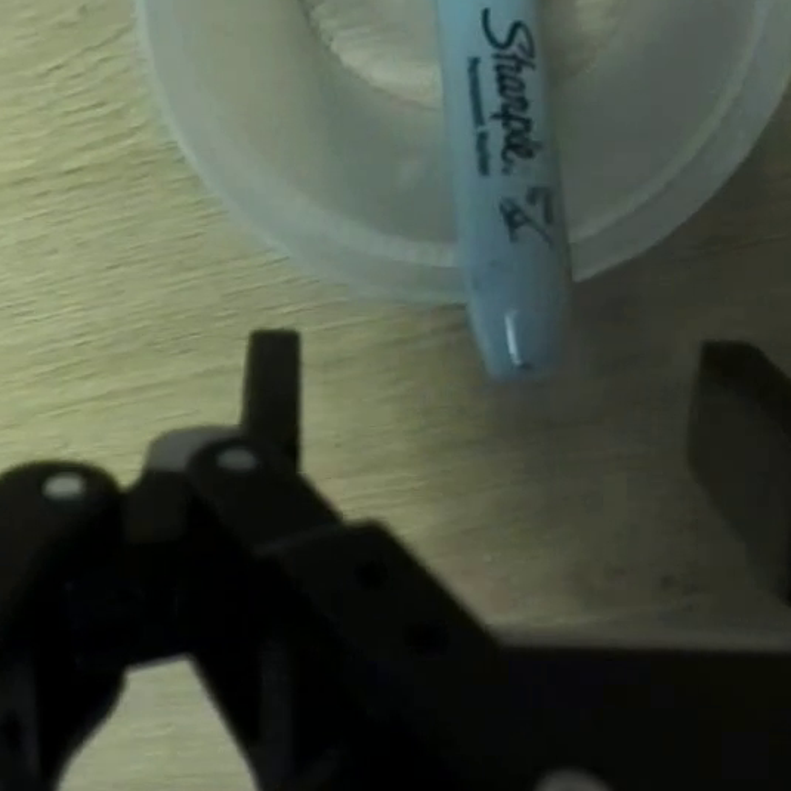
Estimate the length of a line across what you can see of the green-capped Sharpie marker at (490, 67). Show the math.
Physical size ≈ 2.1 cm
Edges: (442, 73), (546, 62)
Size in pixels = √((546 - 442)² + (73 - 62)²) = 105 px
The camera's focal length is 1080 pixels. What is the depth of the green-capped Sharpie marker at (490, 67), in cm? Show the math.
Depth = focal length × physical size / size in pixels = 1080 × 2.1 / 105 = 21.6 cm
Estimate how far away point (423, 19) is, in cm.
26.9
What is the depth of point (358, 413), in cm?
32.4
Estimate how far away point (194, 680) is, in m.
0.38
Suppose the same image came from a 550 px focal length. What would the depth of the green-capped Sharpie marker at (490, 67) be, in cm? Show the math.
Depth = focal length × physical size / size in pixels = 550 × 2.1 / 105 = 11.0 cm
